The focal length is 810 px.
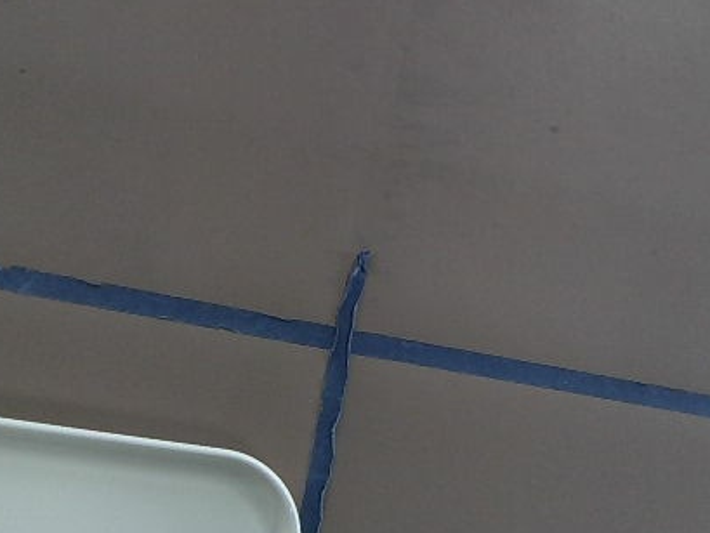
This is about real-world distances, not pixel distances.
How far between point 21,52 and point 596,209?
25.0 centimetres

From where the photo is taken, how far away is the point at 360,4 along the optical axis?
1.167 ft

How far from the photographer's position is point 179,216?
1.091 feet

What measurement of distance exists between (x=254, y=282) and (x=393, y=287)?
58 millimetres

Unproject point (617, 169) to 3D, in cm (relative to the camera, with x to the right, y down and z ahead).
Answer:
(12.0, -4.4, 36.6)

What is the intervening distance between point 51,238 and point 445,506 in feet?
0.633

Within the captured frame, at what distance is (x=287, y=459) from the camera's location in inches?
12.87

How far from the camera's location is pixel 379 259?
343mm

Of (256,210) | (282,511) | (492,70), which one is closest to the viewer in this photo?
(282,511)

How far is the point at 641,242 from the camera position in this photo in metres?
0.364

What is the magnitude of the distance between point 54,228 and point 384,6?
167 mm

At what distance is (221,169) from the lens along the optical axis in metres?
0.337

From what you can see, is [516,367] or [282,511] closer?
[282,511]

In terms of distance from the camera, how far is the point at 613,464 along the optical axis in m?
0.349

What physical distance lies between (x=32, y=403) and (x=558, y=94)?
0.845 feet

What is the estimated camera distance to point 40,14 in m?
0.334

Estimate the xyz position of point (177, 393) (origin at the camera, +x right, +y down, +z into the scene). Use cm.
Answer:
(-7.0, 5.1, 32.4)

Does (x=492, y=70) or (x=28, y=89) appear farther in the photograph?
(x=492, y=70)

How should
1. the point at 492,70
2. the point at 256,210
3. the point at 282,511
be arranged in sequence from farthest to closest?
1. the point at 492,70
2. the point at 256,210
3. the point at 282,511

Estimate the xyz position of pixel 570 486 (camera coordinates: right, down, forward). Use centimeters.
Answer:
(9.4, 9.6, 34.5)

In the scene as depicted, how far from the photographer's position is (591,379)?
35.2 centimetres

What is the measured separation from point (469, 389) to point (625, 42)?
17.7 cm

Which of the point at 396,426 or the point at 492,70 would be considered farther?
the point at 492,70
